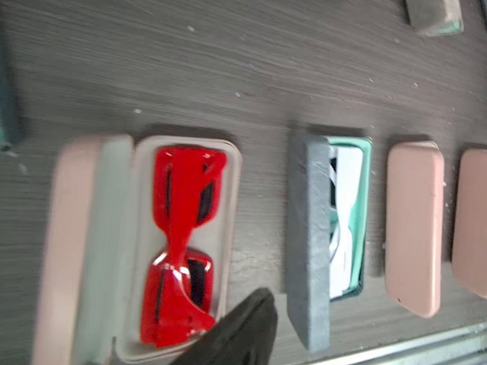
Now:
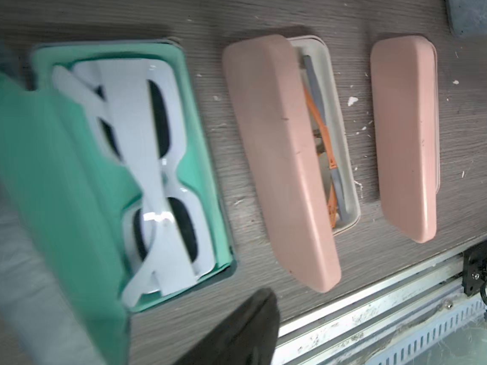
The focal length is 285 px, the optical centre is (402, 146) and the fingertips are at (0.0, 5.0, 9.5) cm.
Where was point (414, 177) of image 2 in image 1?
out of view
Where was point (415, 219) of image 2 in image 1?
[486, 278]
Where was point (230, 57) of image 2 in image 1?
[396, 150]
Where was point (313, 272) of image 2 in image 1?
[423, 300]
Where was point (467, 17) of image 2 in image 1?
out of view
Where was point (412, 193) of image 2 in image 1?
[485, 257]
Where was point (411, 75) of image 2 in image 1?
out of view
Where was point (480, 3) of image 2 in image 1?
out of view
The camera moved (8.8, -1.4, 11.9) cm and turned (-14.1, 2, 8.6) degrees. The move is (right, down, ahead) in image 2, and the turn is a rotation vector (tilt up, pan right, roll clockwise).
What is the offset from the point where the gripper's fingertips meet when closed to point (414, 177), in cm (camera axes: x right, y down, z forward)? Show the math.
Match in image 1: out of view, so can't triangulate
Depth ~ 23.4 cm
Right of the camera = (x - centre x) * depth / focal length = (414 - 402) * 23.4 / 285 = 1.0 cm
Down from the camera = (y - centre y) * depth / focal length = (177 - 146) * 23.4 / 285 = 2.5 cm
Offset = (right, down, depth) - fingertips = (1.0, 2.5, 23.4) - (0.0, 5.0, 9.5) = (1.0, -2.5, 13.9) cm
Between the fingers? no
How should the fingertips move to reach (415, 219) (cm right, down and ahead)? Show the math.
Match in image 1: (486, 278)
Lens distortion: small
Corrected for the turn = (486, 278) rotated by (14.1, -2, -8.6) degrees = (482, 188)
Parallax in x = 482 - 415 = 67 px
Pixels from centre = 482 - 402 = 80 px
Depth = (focal length * move right - pixels from centre * move ahead) / parallax = (285 * 8.8 - 80 * 11.9) / 67 = (2508 - 952) / 67 = 1556 / 67 = 23.2 cm
Right of the camera ~ 1.1 cm
Down from the camera ~ 5.6 cm
Offset = (right, down, depth) - fingertips = (1.1, 5.6, 23.2) - (0.0, 5.0, 9.5) = (1.1, 0.6, 13.7) cm
Between the fingers? no
